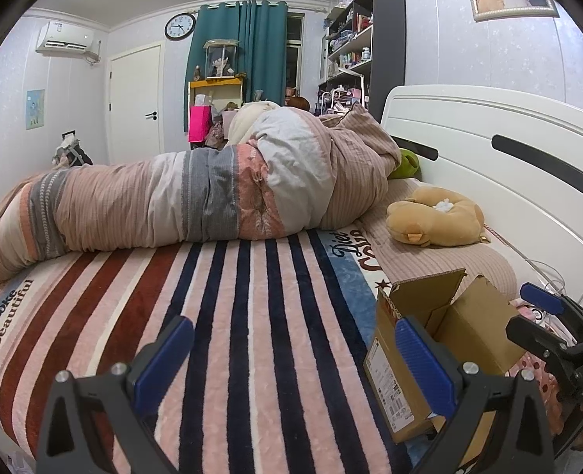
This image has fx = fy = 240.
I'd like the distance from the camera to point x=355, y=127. 67.6 cm
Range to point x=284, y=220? 64.5 cm
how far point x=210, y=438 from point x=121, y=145 355.1 cm
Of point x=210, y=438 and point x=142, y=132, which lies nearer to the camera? point x=210, y=438
